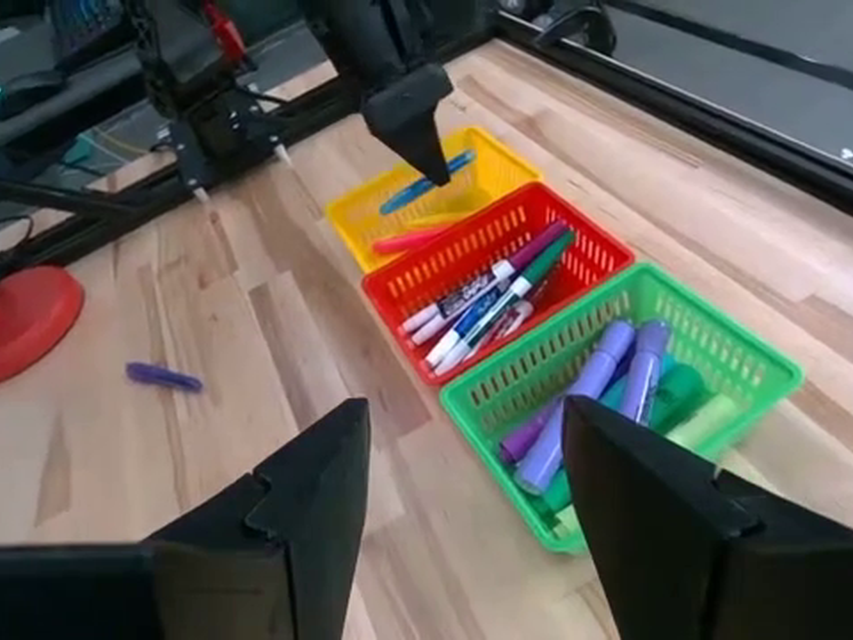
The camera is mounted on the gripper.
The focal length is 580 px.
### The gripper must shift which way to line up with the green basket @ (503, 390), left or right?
right

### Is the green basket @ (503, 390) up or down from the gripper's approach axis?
down

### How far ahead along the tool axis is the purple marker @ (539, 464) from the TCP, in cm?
16.3

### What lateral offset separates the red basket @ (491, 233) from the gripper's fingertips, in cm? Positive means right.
4.4

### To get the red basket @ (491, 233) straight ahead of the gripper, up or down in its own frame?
down

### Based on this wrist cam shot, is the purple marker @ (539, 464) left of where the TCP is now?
no

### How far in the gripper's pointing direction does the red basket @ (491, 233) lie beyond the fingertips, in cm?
33.1

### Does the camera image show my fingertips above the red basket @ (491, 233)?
no

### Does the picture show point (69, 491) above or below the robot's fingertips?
below

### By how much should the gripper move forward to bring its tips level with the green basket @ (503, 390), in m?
0.214

